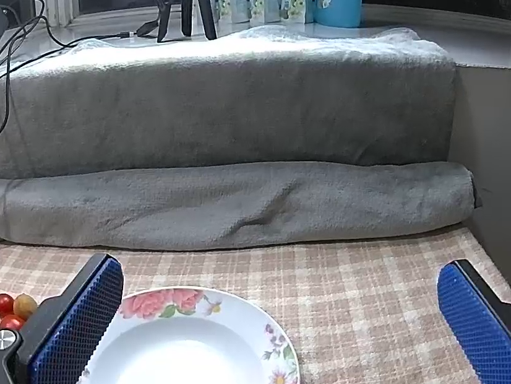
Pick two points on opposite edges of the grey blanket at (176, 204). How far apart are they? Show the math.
Physical size ~ 8.8 cm
Endpoints: (176, 169), (177, 250)
Apparent size = sqrt((177 - 176)**2 + (250 - 169)**2) = 81 px
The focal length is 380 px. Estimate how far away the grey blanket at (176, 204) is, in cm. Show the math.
Distance = focal length * physical size / apparent size = 380 * 8.8 / 81 = 41.3 cm
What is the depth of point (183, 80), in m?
0.384
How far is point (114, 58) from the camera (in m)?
0.382
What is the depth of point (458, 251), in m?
0.382
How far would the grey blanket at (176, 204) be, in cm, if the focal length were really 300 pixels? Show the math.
Distance = focal length * physical size / apparent size = 300 * 8.8 / 81 = 32.6 cm
